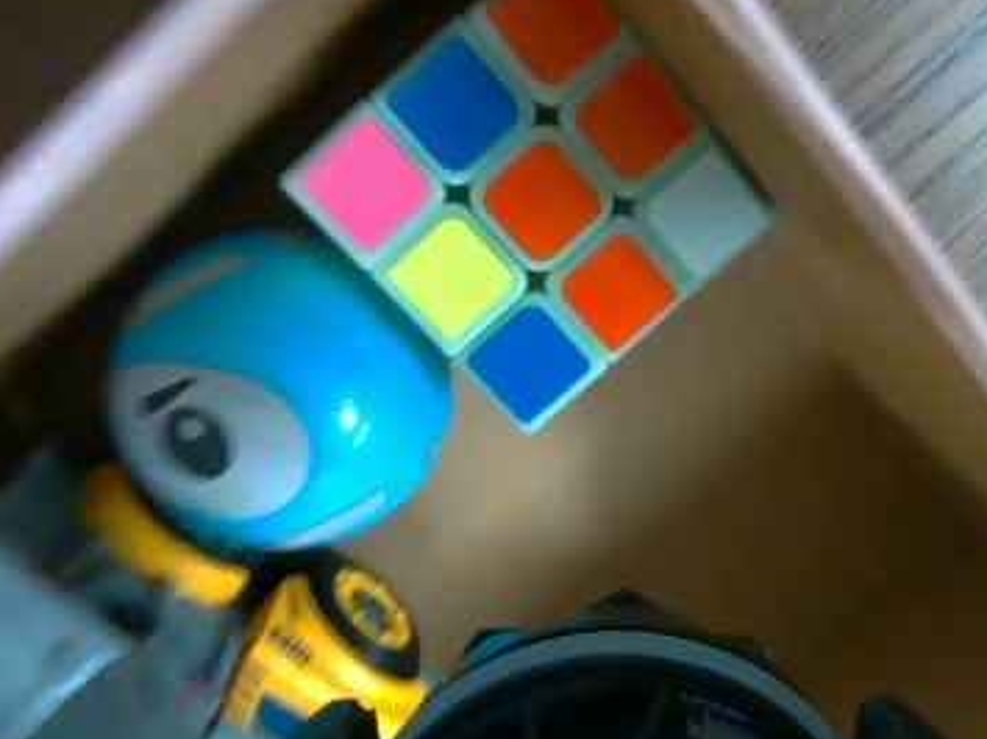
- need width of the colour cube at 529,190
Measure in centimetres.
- 5.6 cm.
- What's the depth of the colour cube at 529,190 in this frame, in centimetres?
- 14.4 cm.
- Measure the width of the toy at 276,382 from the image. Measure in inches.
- 2.2 in.
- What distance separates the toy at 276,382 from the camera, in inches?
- 5.7 in.
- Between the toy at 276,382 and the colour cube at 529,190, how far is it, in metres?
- 0.051 m.
